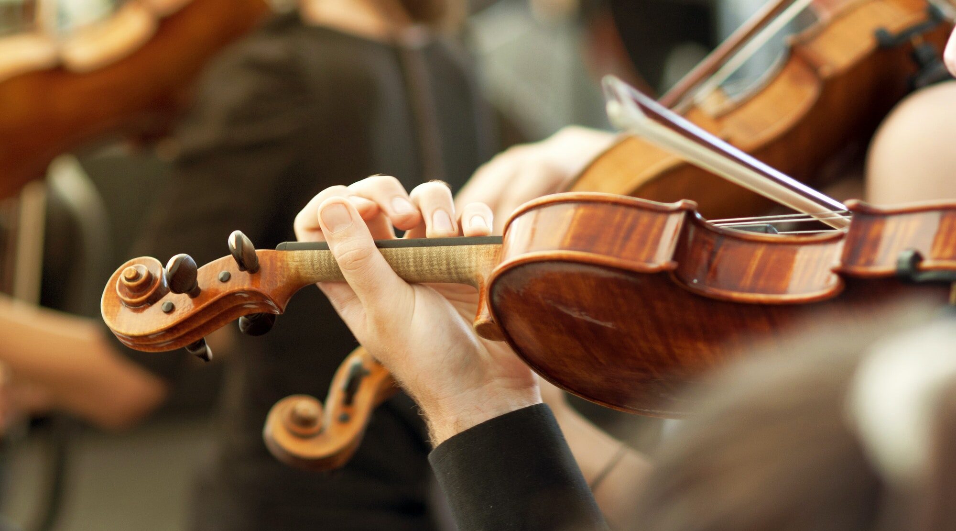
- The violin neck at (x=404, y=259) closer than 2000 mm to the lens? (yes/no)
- yes
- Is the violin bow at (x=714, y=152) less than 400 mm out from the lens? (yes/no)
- no
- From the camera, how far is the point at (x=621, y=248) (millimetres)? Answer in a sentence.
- From the viewpoint of this photo, the point at (x=621, y=248) is 722 mm away.
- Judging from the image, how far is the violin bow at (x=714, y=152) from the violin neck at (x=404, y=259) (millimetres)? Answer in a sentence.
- Measured point to point, the violin bow at (x=714, y=152) and the violin neck at (x=404, y=259) are 193 mm apart.
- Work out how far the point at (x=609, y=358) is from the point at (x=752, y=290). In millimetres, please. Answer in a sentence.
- Measured in 3D, the distance from the point at (x=609, y=358) to the point at (x=752, y=290) is 89 mm.
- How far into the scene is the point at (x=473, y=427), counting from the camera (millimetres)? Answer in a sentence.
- The distance between the camera and the point at (x=473, y=427) comes out to 809 mm.
